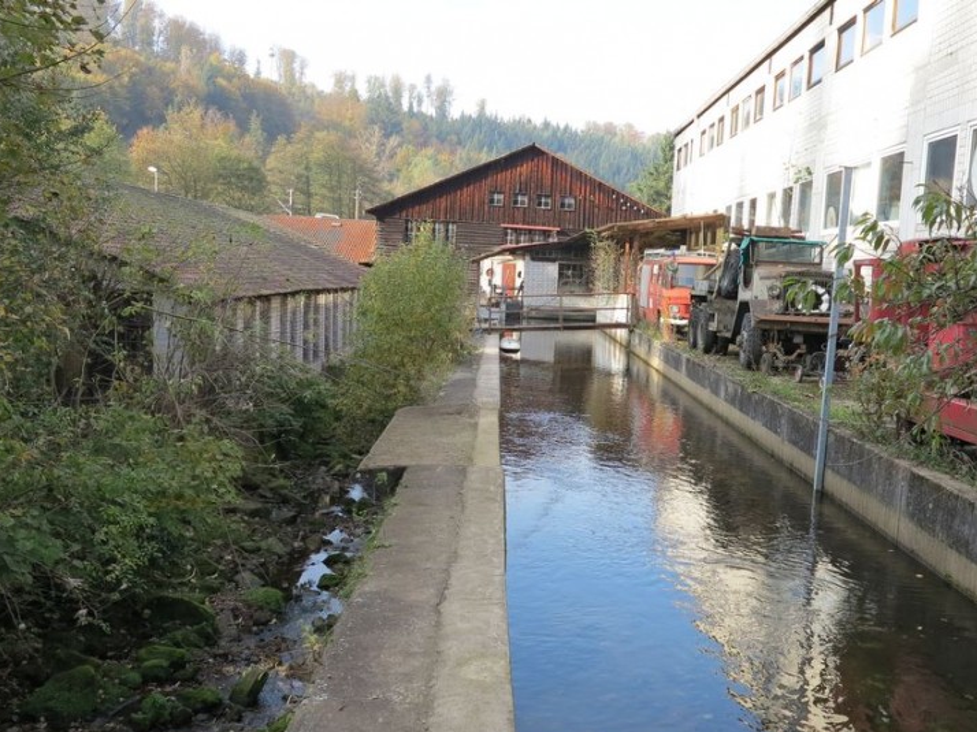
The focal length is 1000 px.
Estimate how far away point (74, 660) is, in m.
6.352
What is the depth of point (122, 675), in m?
6.371
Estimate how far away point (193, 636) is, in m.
7.109
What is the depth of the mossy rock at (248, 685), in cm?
632.0
